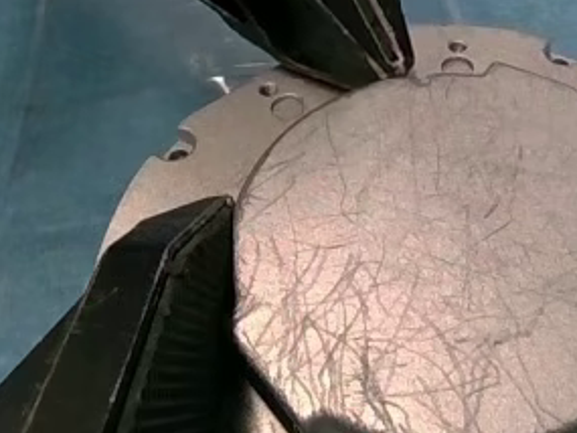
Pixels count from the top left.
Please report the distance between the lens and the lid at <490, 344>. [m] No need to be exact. 0.08 meters
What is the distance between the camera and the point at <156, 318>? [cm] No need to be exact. 7 centimeters
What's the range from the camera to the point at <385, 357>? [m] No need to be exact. 0.08 meters
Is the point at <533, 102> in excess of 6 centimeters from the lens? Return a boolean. true
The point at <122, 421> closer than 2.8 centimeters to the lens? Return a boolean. false
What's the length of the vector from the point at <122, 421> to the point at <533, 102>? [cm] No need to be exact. 7 centimeters
